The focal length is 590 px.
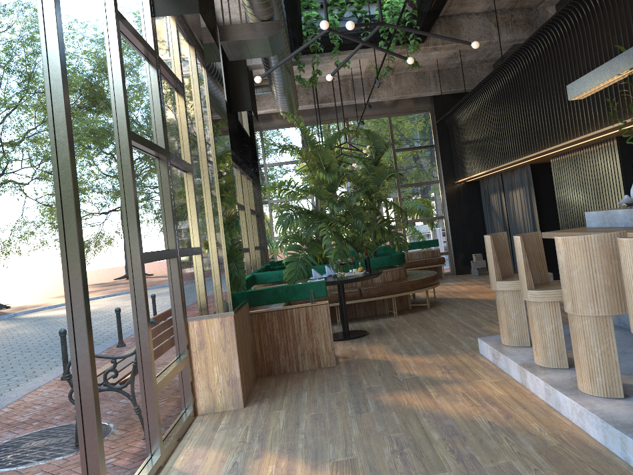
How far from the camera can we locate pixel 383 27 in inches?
326

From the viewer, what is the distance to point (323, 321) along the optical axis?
19.6 feet

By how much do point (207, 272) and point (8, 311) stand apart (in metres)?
2.59

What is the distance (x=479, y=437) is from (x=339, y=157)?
33.1ft

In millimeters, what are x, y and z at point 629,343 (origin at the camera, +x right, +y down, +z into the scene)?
(2482, 846, 4575)

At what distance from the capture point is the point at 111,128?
3.78 meters

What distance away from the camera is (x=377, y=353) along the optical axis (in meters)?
6.27

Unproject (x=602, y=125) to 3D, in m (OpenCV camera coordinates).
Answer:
(3.13, -1.22, 6.18)

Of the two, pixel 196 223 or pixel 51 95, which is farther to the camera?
pixel 196 223

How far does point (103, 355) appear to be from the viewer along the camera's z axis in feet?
10.8

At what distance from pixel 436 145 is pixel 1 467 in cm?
1188

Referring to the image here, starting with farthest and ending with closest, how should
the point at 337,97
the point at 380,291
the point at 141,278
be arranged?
the point at 337,97 > the point at 380,291 > the point at 141,278

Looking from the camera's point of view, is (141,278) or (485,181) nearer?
(141,278)

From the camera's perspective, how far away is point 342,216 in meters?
9.52

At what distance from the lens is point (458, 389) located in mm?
4576

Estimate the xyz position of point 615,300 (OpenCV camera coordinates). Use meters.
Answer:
(1.74, 0.37, 3.35)

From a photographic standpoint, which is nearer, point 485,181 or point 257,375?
point 257,375

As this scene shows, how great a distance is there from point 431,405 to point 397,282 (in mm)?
4270

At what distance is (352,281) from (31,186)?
15.4ft

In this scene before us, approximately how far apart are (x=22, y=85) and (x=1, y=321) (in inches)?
40.6

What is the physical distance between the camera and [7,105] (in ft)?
8.25

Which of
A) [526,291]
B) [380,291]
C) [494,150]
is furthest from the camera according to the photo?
[494,150]

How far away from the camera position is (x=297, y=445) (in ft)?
12.9
